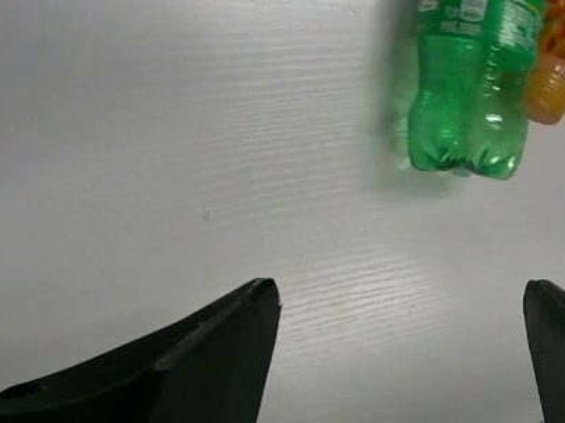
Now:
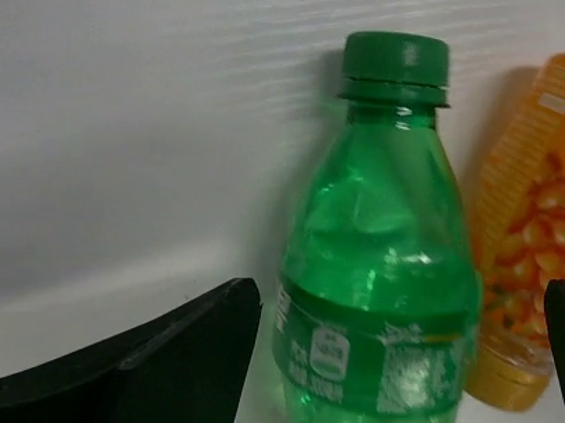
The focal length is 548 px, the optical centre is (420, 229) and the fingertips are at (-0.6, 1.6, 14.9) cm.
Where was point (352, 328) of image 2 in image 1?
out of view
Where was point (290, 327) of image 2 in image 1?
out of view
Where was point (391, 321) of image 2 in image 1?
out of view
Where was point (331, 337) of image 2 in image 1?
out of view
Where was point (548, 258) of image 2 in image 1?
out of view
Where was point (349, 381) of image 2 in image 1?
[485, 21]
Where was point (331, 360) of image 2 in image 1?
[474, 9]
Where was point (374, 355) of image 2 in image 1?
[500, 5]
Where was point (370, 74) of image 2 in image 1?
out of view
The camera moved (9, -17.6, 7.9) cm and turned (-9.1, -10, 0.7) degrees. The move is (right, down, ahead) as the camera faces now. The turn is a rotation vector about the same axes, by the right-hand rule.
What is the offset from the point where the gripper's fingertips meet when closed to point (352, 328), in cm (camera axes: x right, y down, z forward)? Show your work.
Match in image 1: out of view, so can't triangulate
Depth by eye: about 14.3 cm
Right of the camera = (x - centre x) * depth / focal length = (352 - 420) * 14.3 / 548 = -1.8 cm
Down from the camera = (y - centre y) * depth / focal length = (328 - 229) * 14.3 / 548 = 2.6 cm
From the fingertips = (right, down, depth) - fingertips = (-1.8, 2.6, 14.3) - (-0.6, 1.6, 14.9) = (-1.2, 1.0, -0.6) cm
Is that point where the fingertips would close? yes
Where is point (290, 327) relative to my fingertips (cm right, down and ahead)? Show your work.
Match in image 1: out of view, so can't triangulate
Depth by eye: about 15.3 cm
Right of the camera = (x - centre x) * depth / focal length = (290 - 420) * 15.3 / 548 = -3.6 cm
Down from the camera = (y - centre y) * depth / focal length = (327 - 229) * 15.3 / 548 = 2.7 cm
From the fingertips = (right, down, depth) - fingertips = (-3.6, 2.7, 15.3) - (-0.6, 1.6, 14.9) = (-3.0, 1.1, 0.4) cm
Is that point where the fingertips would close? maybe
